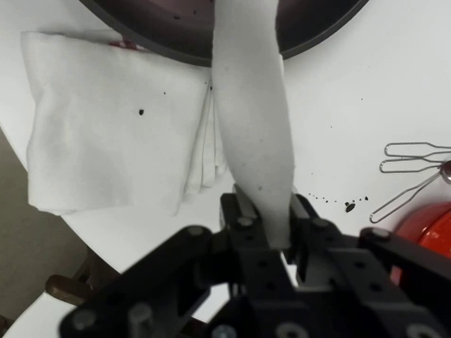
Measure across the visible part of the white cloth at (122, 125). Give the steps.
True size ≈ 13.5 cm
Edge pixels: (122, 48), (124, 206)
Size in pixels = √((124 - 122)² + (206 - 48)²) = 158 px
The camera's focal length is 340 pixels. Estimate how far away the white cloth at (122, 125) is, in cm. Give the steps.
Distance = focal length × true size / size in pixels = 340 × 13.5 / 158 = 29.1 cm
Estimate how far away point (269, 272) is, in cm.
9.4
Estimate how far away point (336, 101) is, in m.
0.375
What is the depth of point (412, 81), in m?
0.387
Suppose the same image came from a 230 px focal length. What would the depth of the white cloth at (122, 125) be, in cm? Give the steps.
Distance = focal length × true size / size in pixels = 230 × 13.5 / 158 = 19.7 cm
